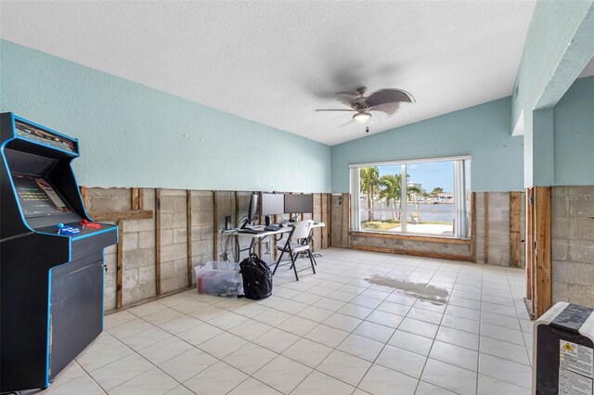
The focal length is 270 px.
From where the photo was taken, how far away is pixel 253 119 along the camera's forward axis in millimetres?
4461

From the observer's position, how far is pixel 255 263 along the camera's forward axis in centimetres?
332

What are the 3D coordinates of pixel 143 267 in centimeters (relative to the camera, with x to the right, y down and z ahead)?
(-180, 82, 311)

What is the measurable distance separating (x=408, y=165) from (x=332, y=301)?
12.6 ft

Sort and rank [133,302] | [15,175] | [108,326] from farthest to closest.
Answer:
[133,302] > [108,326] > [15,175]

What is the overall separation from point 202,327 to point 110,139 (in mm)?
2165

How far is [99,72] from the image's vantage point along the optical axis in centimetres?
271

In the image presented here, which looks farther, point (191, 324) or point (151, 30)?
point (191, 324)

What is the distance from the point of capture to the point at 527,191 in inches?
118

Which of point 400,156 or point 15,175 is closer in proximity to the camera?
point 15,175

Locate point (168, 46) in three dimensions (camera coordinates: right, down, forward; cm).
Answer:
(-117, -138, 242)

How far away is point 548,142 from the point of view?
102 inches

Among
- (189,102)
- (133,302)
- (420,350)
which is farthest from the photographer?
(189,102)

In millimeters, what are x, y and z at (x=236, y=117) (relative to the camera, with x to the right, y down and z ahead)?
(-972, -1284, 4238)

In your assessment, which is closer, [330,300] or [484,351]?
[484,351]

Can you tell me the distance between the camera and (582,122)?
259 centimetres

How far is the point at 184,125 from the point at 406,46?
2.82m

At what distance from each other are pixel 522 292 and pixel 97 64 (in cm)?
556

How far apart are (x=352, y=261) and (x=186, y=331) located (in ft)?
11.3

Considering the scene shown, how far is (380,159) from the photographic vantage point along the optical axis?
5992 millimetres

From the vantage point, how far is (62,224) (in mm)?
1779

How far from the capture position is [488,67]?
3502mm

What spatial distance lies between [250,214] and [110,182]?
5.92 ft
